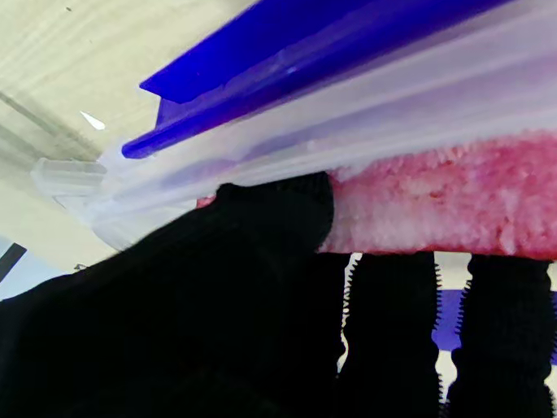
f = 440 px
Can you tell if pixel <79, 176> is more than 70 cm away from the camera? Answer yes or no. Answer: no
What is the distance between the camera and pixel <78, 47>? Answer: I'd say 19.5 cm.
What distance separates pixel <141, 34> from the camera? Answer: Approximately 17.0 cm.
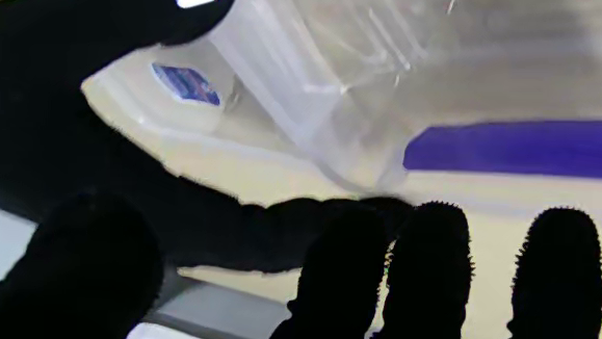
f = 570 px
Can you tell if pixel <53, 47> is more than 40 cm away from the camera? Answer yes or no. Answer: no
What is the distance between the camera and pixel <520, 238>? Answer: I'd say 29.5 cm.
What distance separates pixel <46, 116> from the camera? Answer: Approximately 16.5 cm.
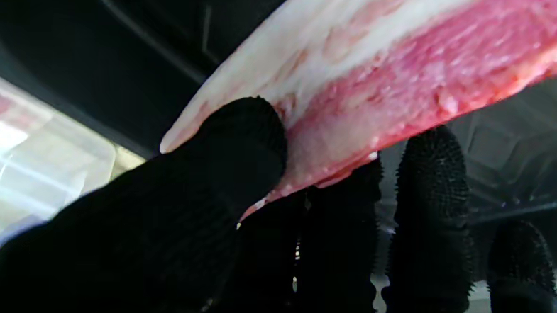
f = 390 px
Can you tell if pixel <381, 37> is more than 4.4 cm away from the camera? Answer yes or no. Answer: yes
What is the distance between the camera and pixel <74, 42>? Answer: I'd say 16.6 cm.
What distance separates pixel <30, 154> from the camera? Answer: Approximately 28.4 cm.
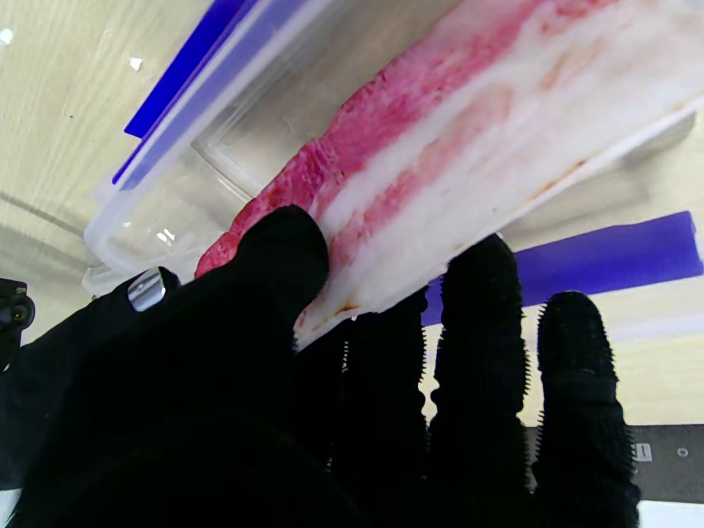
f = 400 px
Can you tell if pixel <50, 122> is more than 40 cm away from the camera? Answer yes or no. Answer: no
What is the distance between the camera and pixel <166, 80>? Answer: I'd say 15.9 cm.
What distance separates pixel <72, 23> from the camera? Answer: Approximately 14.8 cm.
